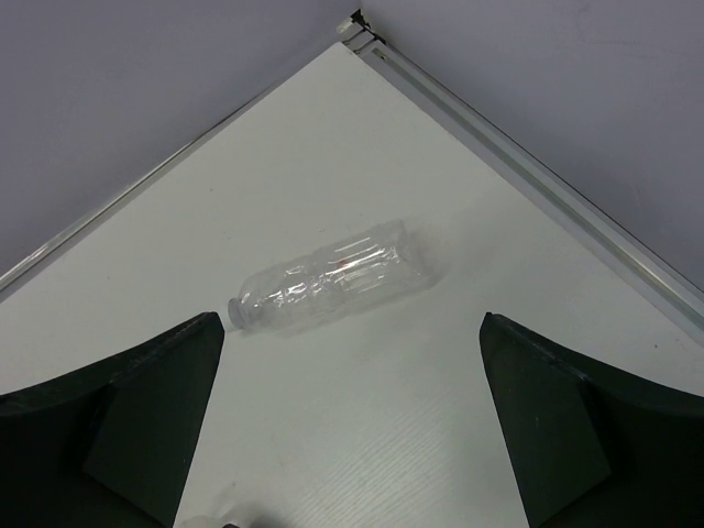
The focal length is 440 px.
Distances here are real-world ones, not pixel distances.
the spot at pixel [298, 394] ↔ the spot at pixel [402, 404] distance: 4 inches
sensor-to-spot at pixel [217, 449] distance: 16 inches
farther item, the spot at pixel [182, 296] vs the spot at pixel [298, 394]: The spot at pixel [182, 296]
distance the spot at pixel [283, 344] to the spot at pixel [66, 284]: 14 inches
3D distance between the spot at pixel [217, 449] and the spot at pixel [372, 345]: 7 inches
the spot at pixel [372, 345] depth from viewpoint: 16 inches
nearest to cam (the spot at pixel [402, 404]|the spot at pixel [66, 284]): The spot at pixel [402, 404]
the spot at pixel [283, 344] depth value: 17 inches
